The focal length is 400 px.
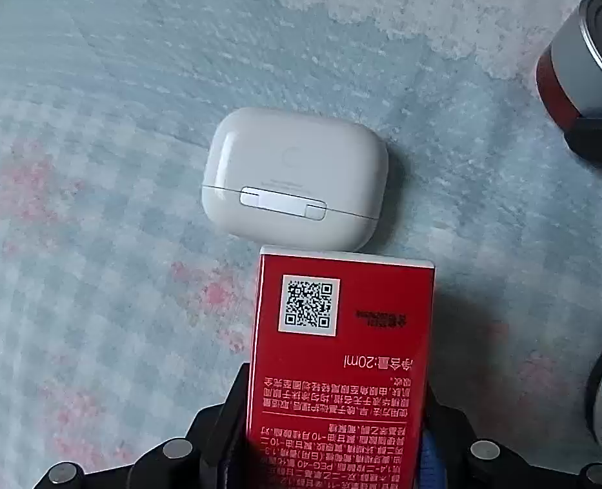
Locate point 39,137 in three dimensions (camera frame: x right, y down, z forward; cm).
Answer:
(-11.9, -5.3, 14.9)

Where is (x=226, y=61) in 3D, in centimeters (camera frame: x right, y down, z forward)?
(-3.0, -7.2, 14.3)

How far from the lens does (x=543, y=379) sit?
4.95 inches

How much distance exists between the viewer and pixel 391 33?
141mm

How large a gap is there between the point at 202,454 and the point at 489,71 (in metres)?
0.166

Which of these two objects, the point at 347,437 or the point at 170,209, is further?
the point at 170,209

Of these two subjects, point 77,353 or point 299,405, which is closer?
point 299,405

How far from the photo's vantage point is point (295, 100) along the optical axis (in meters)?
0.141

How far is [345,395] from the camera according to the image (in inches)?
3.42

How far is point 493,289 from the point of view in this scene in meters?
0.131

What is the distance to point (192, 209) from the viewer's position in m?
0.142

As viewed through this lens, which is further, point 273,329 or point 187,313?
point 187,313

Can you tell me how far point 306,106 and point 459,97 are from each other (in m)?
0.059

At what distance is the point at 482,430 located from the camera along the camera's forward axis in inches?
4.93

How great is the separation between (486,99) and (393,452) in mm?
132

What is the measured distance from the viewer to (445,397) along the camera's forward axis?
5.05 inches

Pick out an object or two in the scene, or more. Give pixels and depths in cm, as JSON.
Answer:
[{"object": "red box", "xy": [339, 429], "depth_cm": 8.5}, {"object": "white earbud case", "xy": [294, 177], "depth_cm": 13.0}, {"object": "cloth-covered table", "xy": [42, 171], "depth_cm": 14.8}]

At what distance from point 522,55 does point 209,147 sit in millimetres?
137
